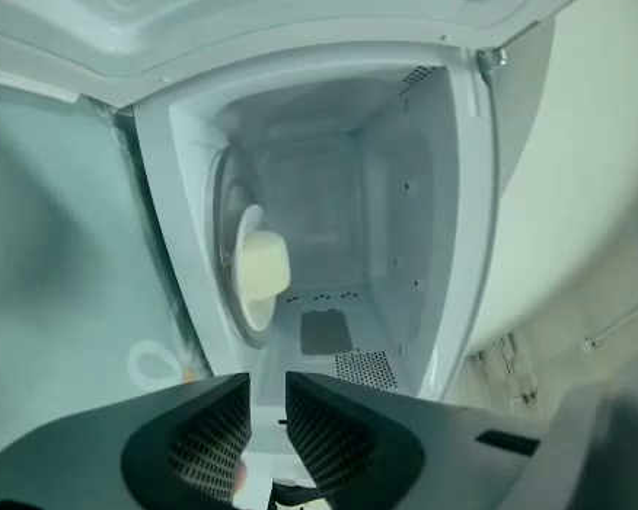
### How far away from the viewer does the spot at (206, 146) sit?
around 15.3 centimetres

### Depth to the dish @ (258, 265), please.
around 19.2 centimetres

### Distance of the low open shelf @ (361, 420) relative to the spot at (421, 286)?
There isn't a low open shelf in this view.

